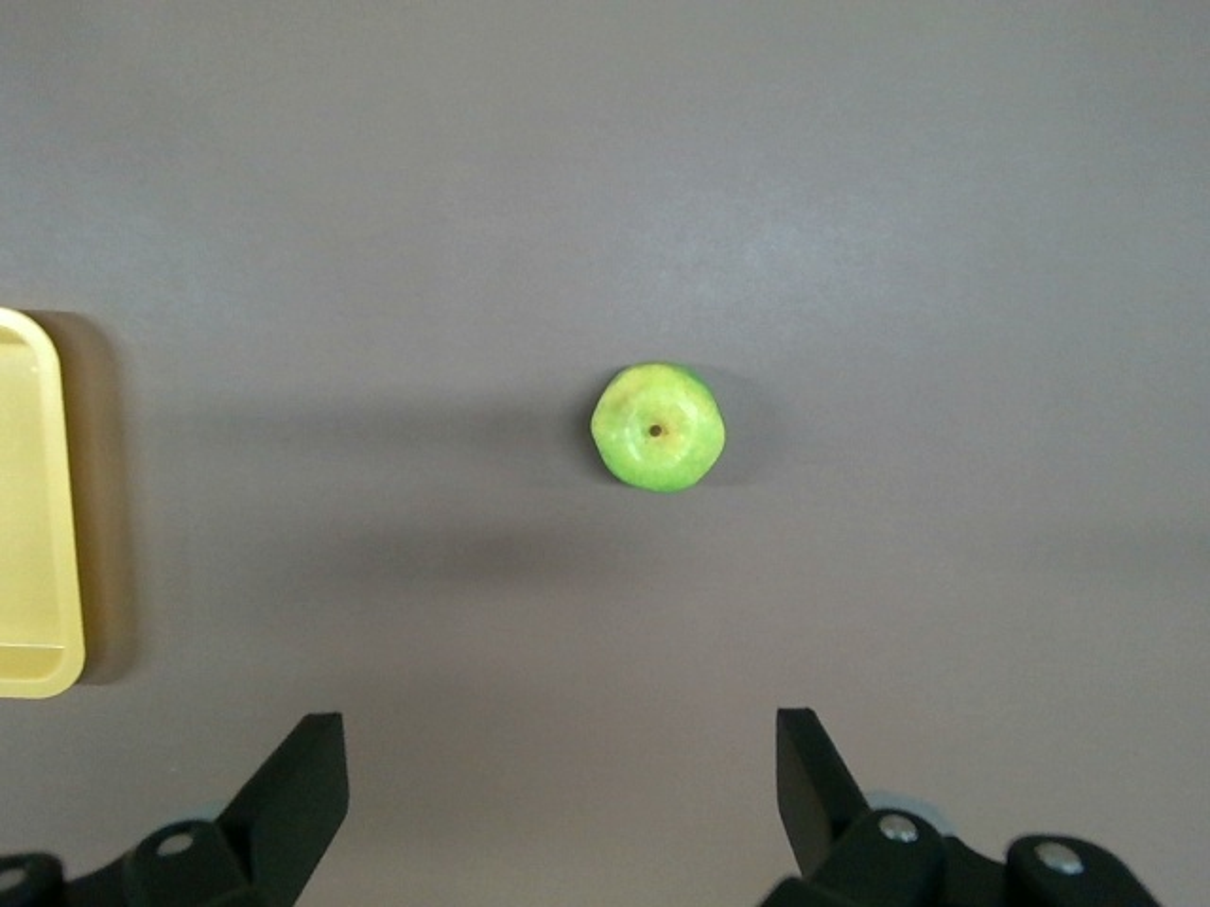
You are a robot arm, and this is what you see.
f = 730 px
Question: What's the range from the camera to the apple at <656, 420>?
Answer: 0.414 metres

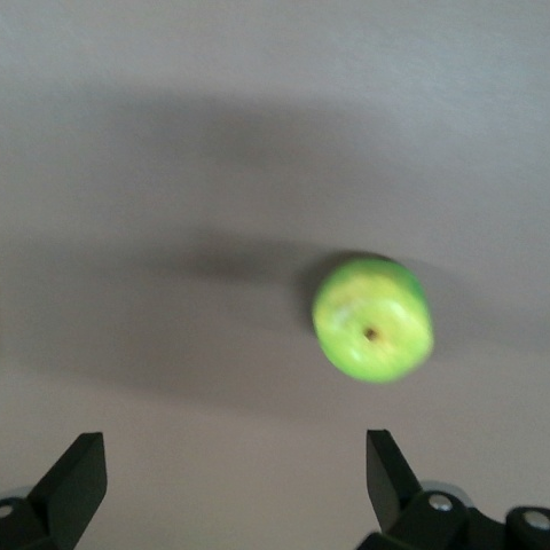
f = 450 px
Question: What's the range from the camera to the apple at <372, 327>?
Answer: 0.280 metres

